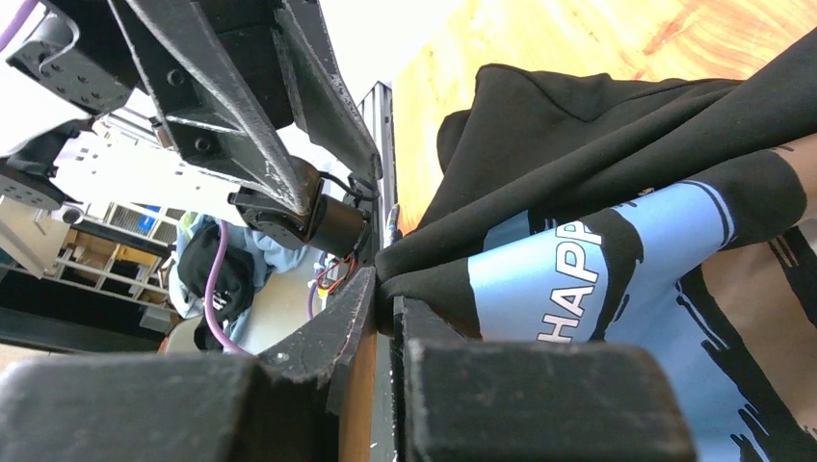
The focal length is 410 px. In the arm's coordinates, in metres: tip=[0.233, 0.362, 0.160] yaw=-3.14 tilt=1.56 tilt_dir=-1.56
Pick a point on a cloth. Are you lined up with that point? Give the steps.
Cloth: pixel (390, 290)
Spot straight below the gripper: (600, 372)
Error right in the image ~ 0.018 m (measured in the arm's xy plane; from this camera angle, the point appears left of the landing spot)
Error up in the image ~ -0.018 m (measured in the arm's xy plane; from this camera angle, the point appears above the landing spot)
Image right, in the arm's axes = (cos(yaw), sin(yaw)) = (cos(-3.14), sin(-3.14)) = (-1.000, -0.002)
Image up, in the arm's axes = (-sin(yaw), cos(yaw)) = (0.002, -1.000)
Move = error right * image right + error up * image up = 0.018 * (-1.000, -0.002) + (-0.018) * (0.002, -1.000) = (-0.018, 0.018) m
Target = tip + move = (0.233, 0.362) + (-0.018, 0.018) = (0.215, 0.380) m
Distance to move = sqrt((-0.018)**2 + 0.018**2) = 0.025 m
Lined up (within 0.02 m)? 0.025 >= 0.02, so no
